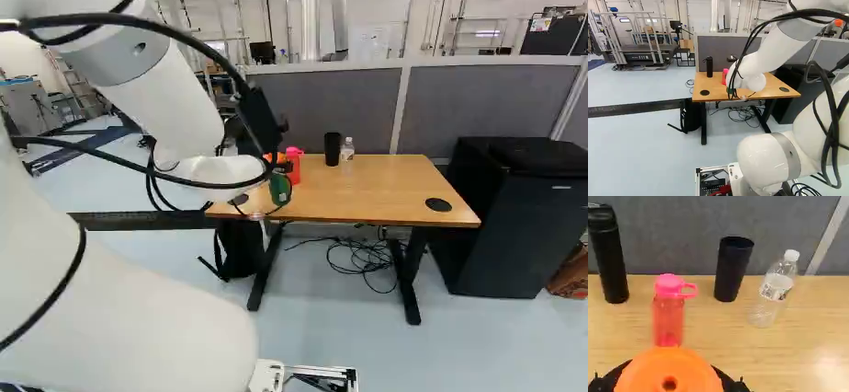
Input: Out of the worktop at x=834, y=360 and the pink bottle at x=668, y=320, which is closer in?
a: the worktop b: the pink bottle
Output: b
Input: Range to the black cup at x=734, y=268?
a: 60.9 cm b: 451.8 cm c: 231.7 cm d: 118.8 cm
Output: a
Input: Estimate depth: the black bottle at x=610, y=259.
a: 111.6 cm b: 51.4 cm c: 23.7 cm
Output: b
